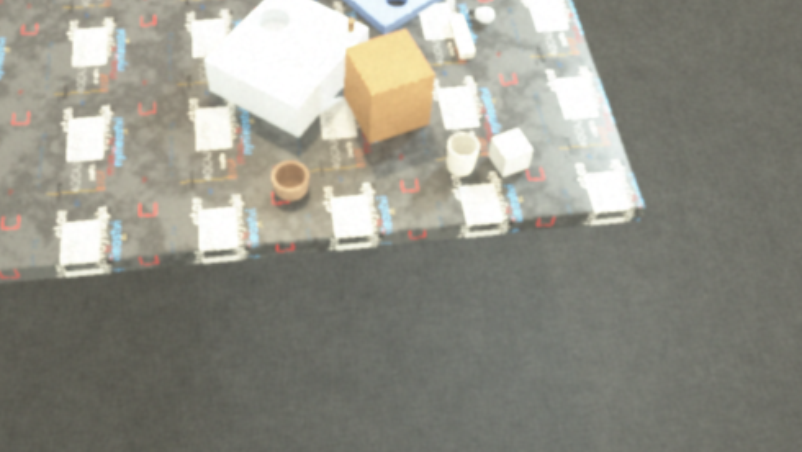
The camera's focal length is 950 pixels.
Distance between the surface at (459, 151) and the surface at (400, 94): 11 centimeters
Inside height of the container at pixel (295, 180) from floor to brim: 2 centimeters
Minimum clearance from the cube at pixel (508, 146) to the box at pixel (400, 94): 8 centimeters
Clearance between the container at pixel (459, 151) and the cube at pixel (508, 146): 2 centimeters
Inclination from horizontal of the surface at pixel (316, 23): 0°
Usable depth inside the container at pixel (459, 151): 4 centimeters
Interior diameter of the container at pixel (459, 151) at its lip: 3 centimeters
